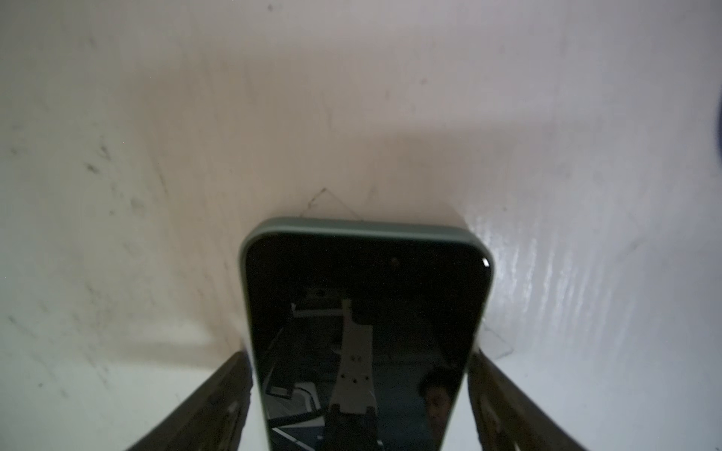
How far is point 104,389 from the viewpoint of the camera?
0.340 ft

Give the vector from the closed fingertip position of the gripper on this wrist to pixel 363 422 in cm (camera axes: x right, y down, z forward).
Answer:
(0.2, 2.2, 0.5)

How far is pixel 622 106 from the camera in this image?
0.064 meters

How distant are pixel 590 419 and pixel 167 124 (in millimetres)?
192

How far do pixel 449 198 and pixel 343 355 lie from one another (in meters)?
0.061

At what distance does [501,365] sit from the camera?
0.100 meters

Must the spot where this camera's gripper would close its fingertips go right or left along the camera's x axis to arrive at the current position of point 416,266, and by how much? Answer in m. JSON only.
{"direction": "right", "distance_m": 0.017}

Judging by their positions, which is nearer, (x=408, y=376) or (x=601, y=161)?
(x=601, y=161)

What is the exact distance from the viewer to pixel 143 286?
8.6cm

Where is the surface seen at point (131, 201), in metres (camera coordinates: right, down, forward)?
(-0.068, -0.006, 0.075)

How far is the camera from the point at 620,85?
62 mm

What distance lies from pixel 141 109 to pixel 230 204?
31 mm

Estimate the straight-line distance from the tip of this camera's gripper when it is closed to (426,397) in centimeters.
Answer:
2.8

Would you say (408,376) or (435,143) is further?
(408,376)

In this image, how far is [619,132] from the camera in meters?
0.066

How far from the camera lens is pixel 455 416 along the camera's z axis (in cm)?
11.0

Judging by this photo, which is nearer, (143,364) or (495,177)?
(495,177)

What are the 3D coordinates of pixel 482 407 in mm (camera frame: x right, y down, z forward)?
(40, 57, 83)

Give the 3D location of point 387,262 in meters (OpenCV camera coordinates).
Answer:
(0.008, 0.011, 0.075)

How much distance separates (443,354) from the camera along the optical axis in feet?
0.289

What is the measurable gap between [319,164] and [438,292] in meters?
0.051

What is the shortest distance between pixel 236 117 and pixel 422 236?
0.059 meters

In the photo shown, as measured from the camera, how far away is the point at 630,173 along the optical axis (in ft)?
0.231

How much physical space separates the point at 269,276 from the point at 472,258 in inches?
2.39

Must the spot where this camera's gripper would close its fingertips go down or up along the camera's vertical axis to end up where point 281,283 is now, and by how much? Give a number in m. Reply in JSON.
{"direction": "up", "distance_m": 0.034}
